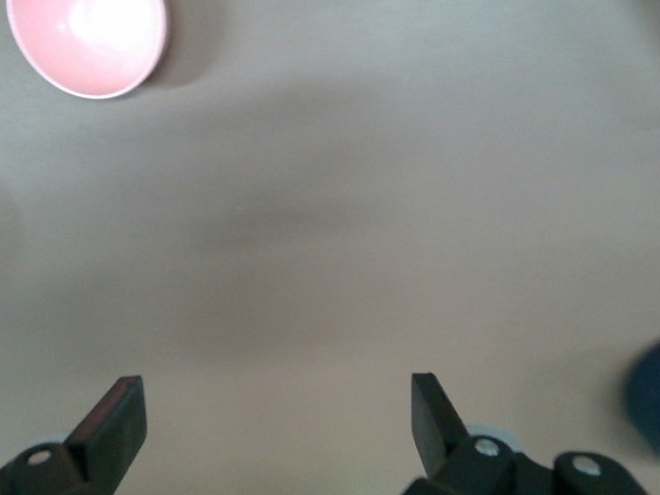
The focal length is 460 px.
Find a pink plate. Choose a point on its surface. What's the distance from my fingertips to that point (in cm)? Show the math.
Where the fingertips would meet: pixel (280, 380), depth ~ 16.4 cm
Pink plate: pixel (87, 8), depth ~ 41.0 cm
Forward = object depth - fingertip depth = 41.0 - 16.4 = 24.6 cm
Right of the fingertips ~ -19.2 cm
Down from the fingertips ~ -24.8 cm
Total distance = sqrt(forward**2 + right**2 + down**2) = sqrt(24.6**2 + (-19.2)**2 + (-24.8)**2) = 39.9 cm
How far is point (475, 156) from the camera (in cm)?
43.4
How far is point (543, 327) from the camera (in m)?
0.486
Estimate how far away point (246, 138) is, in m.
0.451
